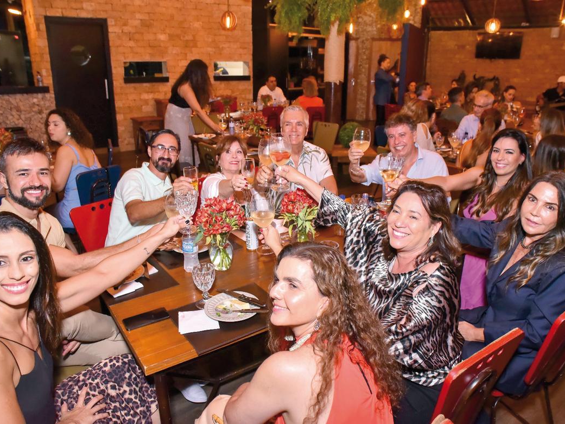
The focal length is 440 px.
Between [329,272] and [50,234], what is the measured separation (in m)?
1.99

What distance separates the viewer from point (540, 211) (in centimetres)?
223

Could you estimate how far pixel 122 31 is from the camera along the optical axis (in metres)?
9.44

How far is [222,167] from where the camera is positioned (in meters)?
3.52

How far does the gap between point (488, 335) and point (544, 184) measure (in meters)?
0.84

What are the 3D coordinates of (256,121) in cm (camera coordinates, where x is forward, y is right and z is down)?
(686, -41, -142)

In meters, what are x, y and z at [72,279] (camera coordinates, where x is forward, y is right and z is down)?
(2.15, -1.02, 0.33)

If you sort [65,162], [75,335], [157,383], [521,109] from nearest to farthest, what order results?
[157,383]
[75,335]
[65,162]
[521,109]

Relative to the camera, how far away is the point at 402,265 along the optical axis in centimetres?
215

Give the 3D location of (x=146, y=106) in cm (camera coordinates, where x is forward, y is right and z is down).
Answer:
(1011, -312, -242)

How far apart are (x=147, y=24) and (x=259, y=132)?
4.72 metres

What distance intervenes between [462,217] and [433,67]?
14.6 meters

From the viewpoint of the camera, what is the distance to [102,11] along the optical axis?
9.11 metres

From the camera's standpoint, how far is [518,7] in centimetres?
1326

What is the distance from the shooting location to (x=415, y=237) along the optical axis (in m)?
2.02

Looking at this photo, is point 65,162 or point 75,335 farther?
point 65,162

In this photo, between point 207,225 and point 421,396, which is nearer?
point 421,396

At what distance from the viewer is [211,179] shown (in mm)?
3476

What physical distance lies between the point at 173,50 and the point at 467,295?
9.07 meters

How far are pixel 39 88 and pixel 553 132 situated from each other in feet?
29.0

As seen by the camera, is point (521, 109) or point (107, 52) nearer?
point (521, 109)

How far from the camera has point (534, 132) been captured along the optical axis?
6.31 m

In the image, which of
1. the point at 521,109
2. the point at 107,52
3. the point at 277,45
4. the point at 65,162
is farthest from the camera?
the point at 277,45
